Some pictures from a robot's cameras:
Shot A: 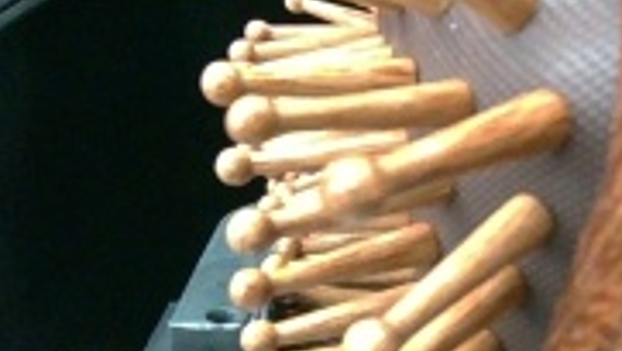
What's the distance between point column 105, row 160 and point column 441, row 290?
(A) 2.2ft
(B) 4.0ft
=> B
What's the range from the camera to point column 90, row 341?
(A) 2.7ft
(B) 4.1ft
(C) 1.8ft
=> B
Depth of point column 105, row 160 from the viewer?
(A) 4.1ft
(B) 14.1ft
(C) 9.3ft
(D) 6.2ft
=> A
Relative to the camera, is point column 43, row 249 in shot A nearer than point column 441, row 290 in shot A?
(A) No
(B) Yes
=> A
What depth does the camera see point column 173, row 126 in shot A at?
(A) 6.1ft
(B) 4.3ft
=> B
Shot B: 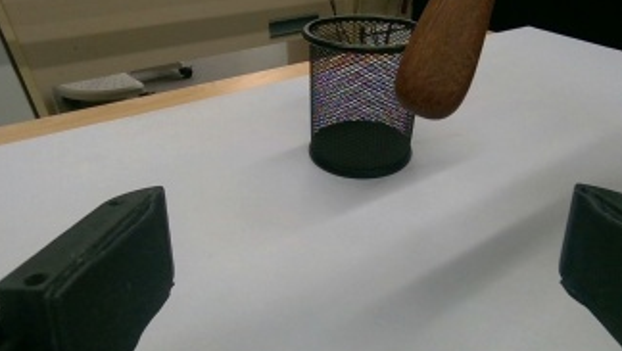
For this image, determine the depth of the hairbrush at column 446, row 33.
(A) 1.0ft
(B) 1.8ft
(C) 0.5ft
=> C
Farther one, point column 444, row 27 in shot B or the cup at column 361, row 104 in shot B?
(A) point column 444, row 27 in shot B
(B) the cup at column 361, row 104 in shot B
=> B
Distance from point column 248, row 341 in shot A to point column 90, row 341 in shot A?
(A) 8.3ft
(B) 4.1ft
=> B
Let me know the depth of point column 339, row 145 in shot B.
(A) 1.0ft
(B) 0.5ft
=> A
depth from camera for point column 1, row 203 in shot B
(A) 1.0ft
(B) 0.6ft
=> A
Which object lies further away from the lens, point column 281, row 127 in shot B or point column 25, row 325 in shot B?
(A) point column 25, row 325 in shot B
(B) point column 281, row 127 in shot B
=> B
